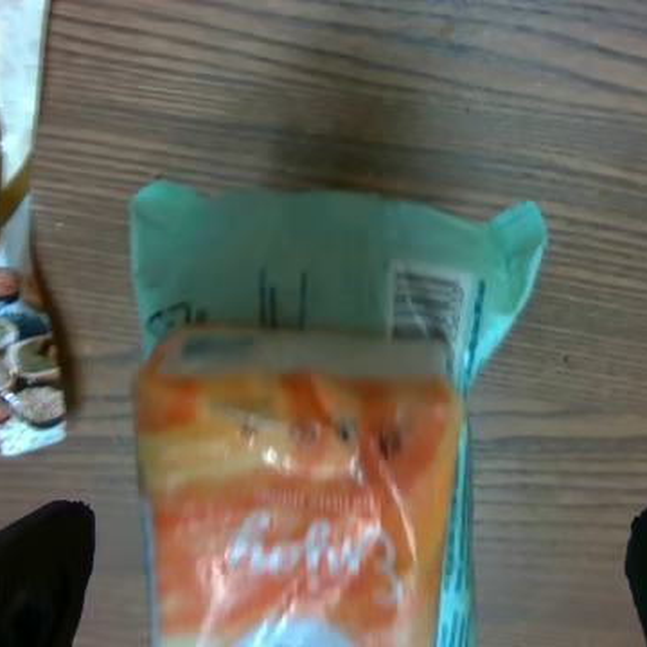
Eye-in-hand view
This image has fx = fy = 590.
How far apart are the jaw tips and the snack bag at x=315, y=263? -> Estimated at 49 mm.
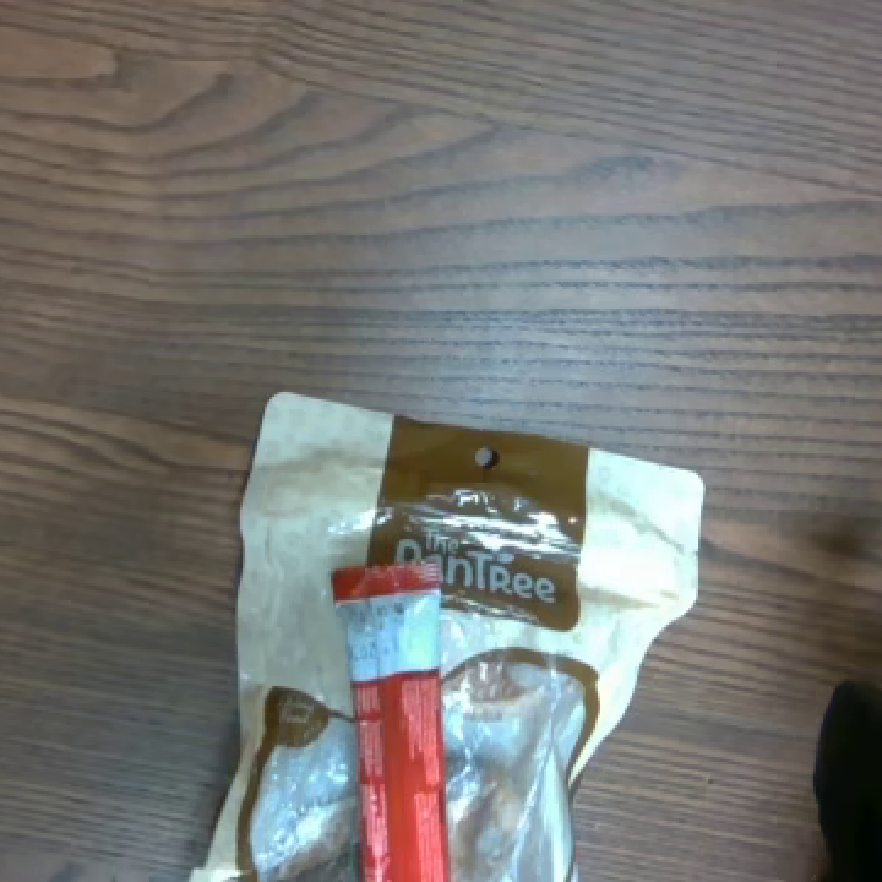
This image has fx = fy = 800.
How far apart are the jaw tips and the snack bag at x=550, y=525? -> Estimated at 177 mm.
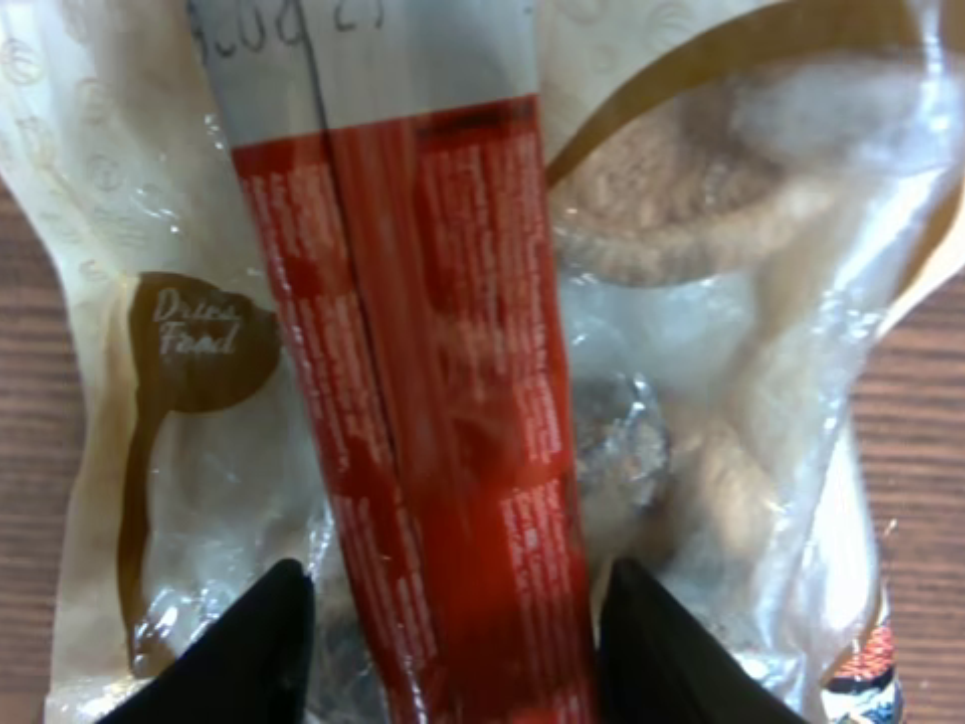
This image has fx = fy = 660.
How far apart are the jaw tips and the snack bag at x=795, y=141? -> Estimated at 78 mm.
